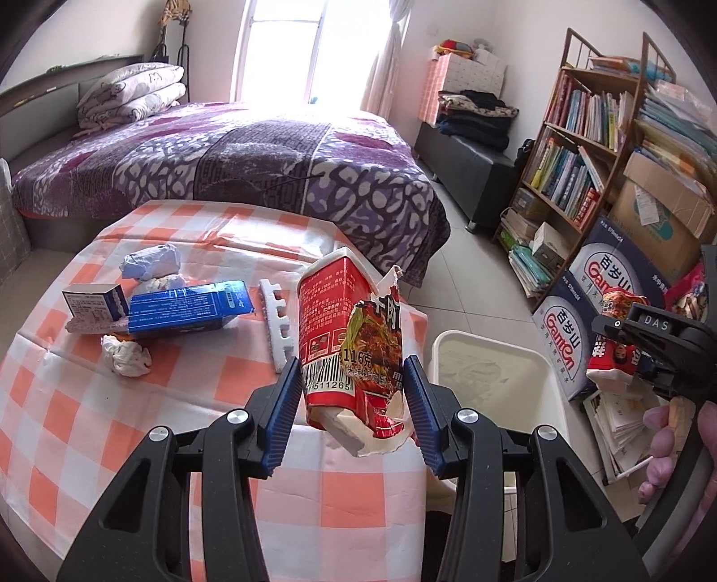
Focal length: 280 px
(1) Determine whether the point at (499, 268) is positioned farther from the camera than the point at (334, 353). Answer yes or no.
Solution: yes
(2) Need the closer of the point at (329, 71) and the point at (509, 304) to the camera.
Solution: the point at (509, 304)
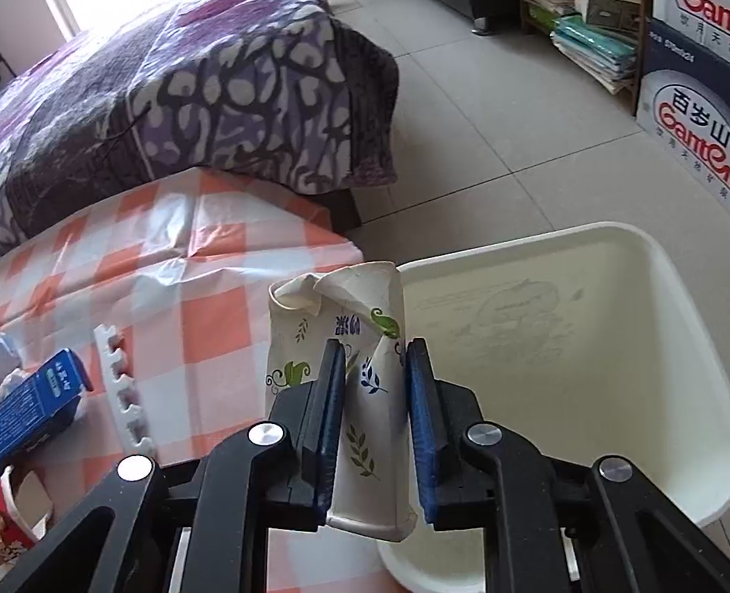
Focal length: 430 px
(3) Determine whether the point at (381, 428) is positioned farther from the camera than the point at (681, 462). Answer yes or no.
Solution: no
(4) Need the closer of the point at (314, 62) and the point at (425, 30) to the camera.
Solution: the point at (314, 62)
